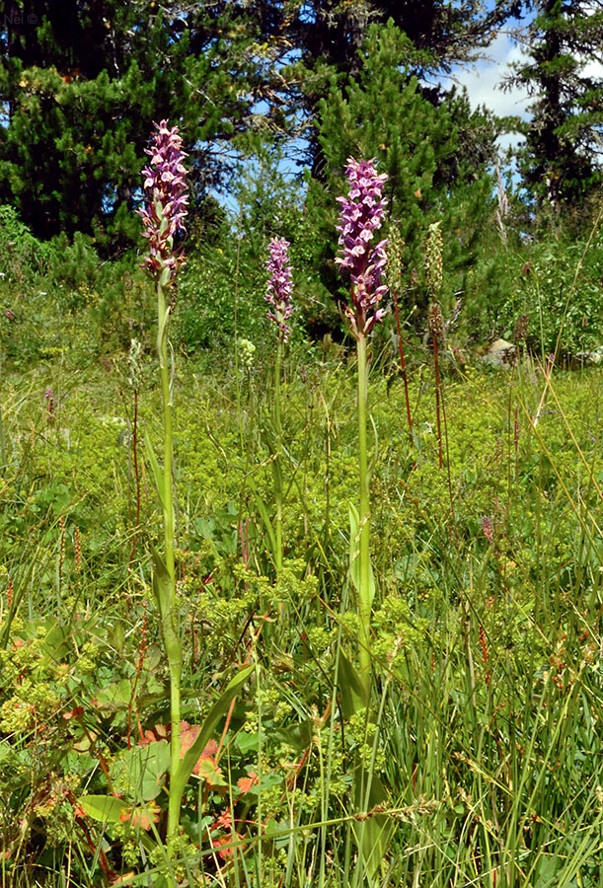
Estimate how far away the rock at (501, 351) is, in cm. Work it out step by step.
Endpoints: (508, 341), (493, 367)
Actual size ≈ 15.2 cm
Size in the image = √((508 - 493)² + (367 - 341)²) = 30 px
Focal length ≈ 1240 px
Depth = focal length · actual size / size in the image = 1240 · 15.2 / 30 = 628.3 cm
